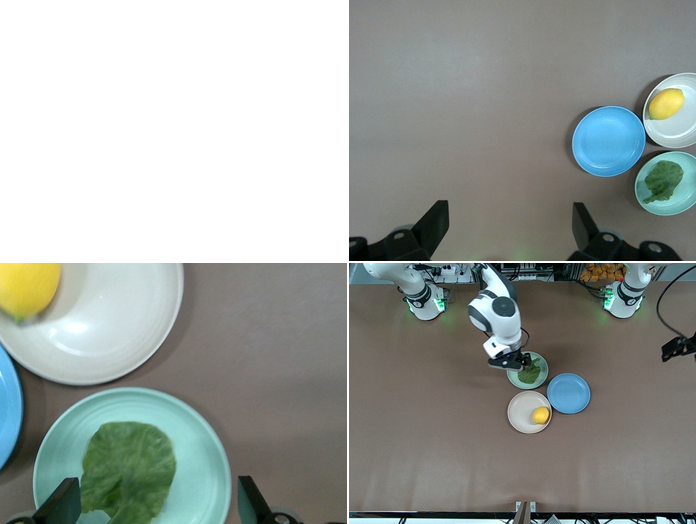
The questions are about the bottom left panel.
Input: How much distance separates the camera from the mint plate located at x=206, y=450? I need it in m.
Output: Looks like 0.272 m.
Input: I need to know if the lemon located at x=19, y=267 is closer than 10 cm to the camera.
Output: nope
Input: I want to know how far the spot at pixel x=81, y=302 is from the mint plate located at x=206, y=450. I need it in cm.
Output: Best guess: 20.0 cm.
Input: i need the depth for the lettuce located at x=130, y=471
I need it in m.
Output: I'd estimate 0.272 m.
